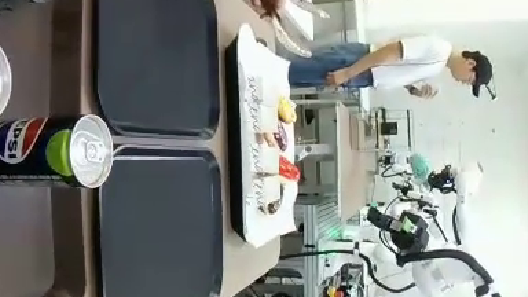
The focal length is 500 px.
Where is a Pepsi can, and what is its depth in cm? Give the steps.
Position in the image: (28, 150)
Opposite edges: (38, 117), (38, 183)
Apparent size = 183 - 117 = 66 px
True size ≈ 4.7 cm
Depth = focal length × true size / apparent size = 500 × 4.7 / 66 = 35.6 cm
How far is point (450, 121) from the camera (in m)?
3.899
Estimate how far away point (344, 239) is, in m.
2.785
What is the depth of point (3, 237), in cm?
39.9
